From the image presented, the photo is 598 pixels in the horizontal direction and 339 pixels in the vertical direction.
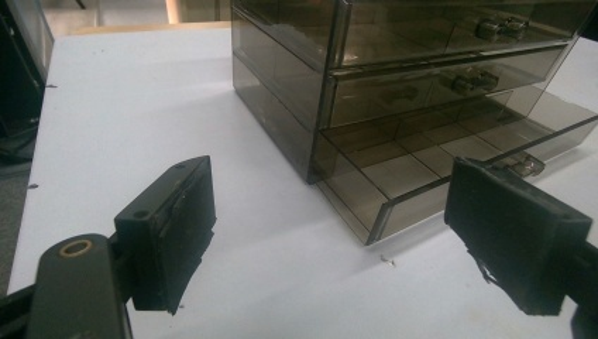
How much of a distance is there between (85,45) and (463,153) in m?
0.38

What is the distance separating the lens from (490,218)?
0.262ft

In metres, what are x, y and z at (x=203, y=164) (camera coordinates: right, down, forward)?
(-0.028, -0.002, 0.090)

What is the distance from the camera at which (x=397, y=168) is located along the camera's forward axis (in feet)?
0.67

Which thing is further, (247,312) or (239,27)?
(239,27)

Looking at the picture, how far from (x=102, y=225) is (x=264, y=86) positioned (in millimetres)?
126

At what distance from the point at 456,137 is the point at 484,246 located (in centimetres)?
18.1

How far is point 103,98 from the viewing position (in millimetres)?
241

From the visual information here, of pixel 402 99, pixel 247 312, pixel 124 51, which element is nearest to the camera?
pixel 247 312

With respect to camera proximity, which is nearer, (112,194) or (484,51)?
(112,194)

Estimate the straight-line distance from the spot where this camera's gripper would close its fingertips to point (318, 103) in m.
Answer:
0.06

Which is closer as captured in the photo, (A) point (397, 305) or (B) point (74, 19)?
(A) point (397, 305)

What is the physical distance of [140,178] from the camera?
17.8cm

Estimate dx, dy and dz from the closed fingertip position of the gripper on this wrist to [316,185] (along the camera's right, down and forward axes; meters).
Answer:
(0.001, 0.008, 0.077)

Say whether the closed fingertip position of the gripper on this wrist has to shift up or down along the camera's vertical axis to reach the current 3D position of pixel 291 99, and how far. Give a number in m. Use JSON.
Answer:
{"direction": "up", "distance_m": 0.043}

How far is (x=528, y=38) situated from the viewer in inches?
8.10

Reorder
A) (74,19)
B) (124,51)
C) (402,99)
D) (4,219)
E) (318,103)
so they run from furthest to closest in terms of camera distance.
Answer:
(74,19) > (4,219) > (124,51) > (402,99) > (318,103)

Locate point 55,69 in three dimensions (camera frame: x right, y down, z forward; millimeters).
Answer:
(-216, -89, 269)

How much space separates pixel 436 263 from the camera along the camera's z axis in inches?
6.04

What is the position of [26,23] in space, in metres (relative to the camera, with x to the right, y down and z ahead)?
(-1.064, -0.570, 1.187)

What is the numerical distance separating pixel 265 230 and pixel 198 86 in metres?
0.17

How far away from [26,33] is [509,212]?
161.5 centimetres

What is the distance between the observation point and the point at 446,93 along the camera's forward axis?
0.645 feet

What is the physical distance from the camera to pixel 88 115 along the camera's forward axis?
22.1 cm

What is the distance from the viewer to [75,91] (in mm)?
245

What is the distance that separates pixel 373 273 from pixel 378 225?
0.077 feet

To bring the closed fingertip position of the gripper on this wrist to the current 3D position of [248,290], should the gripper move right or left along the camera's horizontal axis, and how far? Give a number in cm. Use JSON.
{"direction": "left", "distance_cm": 3.2}
